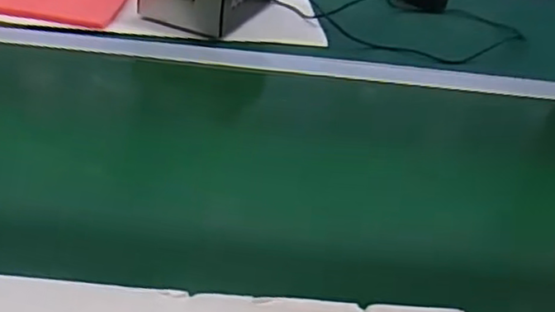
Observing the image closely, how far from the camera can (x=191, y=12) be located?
793 millimetres

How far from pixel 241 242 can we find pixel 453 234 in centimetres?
40.5

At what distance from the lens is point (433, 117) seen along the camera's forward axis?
1.180 metres

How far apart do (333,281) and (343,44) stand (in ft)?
1.911

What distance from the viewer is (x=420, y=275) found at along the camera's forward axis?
1254 mm

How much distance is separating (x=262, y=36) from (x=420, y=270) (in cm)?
62.5

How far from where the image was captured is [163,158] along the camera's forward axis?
129.3cm

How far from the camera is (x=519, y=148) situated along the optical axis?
114.5cm

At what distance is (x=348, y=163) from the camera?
1.248m

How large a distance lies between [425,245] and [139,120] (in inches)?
23.98

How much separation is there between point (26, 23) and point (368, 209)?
2.370 feet

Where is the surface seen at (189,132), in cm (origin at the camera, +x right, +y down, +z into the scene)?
(-18.0, -4.7, 128.3)

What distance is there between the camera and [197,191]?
1.303 m

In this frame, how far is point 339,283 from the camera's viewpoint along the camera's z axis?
50.07 inches

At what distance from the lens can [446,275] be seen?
1.241 m

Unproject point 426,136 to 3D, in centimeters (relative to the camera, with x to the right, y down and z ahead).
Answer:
(26.3, -3.4, 119.4)

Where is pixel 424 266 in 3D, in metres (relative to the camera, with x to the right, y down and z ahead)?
(0.273, 0.209, 1.241)

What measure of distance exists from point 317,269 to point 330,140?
257mm
